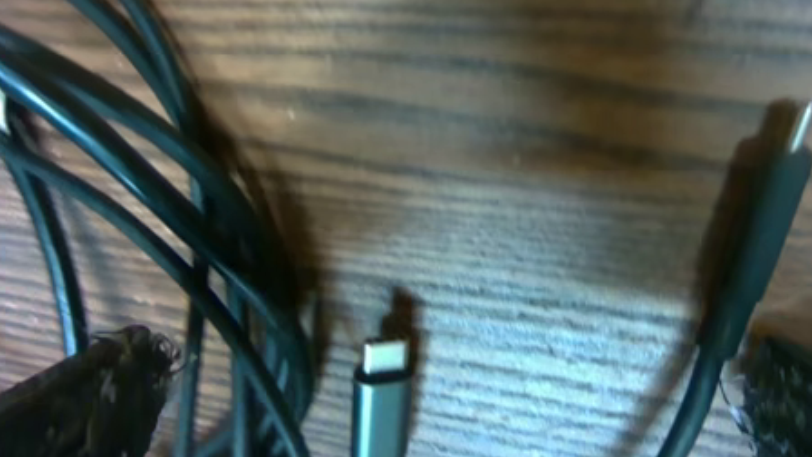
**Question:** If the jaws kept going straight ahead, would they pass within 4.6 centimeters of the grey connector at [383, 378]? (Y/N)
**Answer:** Y

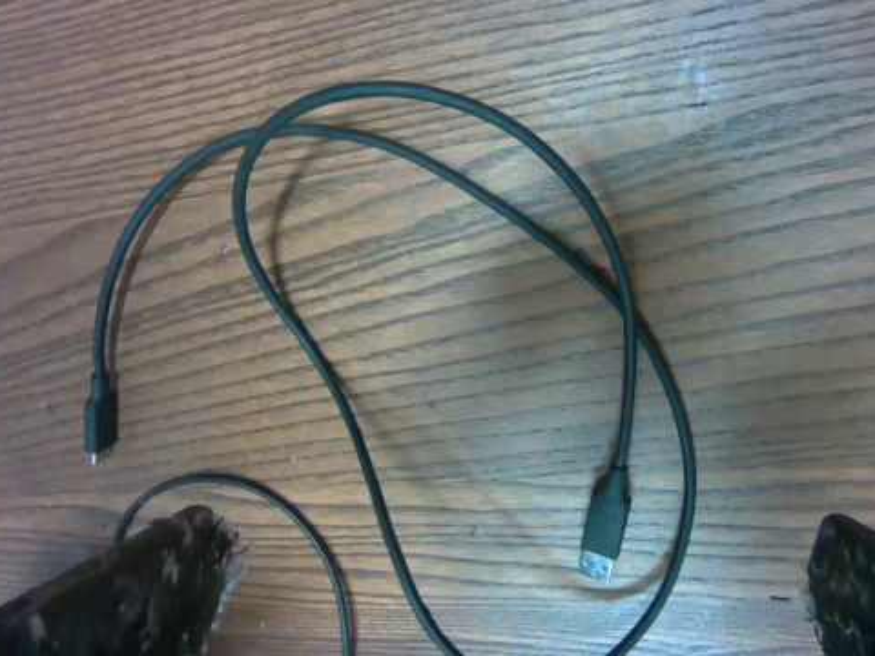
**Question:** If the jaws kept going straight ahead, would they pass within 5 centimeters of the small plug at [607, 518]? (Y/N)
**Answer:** N

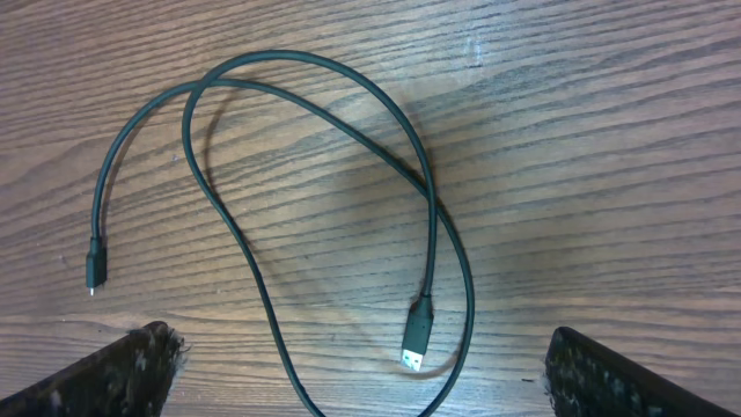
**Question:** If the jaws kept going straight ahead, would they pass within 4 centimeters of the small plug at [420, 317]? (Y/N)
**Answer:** N

